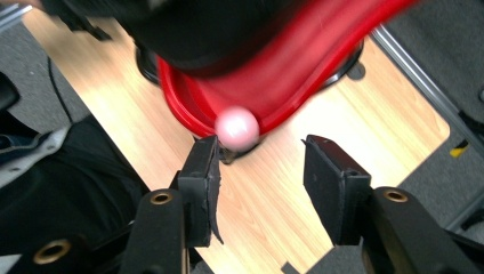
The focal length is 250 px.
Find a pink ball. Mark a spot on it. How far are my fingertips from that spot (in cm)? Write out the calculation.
Where the fingertips would meet: pixel (261, 151), depth ≈ 11.2 cm
Pink ball: pixel (235, 122), depth ≈ 17.2 cm
Forward = object depth - fingertip depth = 17.2 - 11.2 = 6.0 cm
Right of the fingertips ≈ -1.3 cm
Down from the fingertips ≈ -1.6 cm
Total distance = sqrt(forward^2 + right^2 + down^2) = sqrt(6.0^2 + (-1.3)^2 + (-1.6)^2) = 6.3 cm
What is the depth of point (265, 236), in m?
0.498
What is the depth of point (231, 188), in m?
0.508
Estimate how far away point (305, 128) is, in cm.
53.5
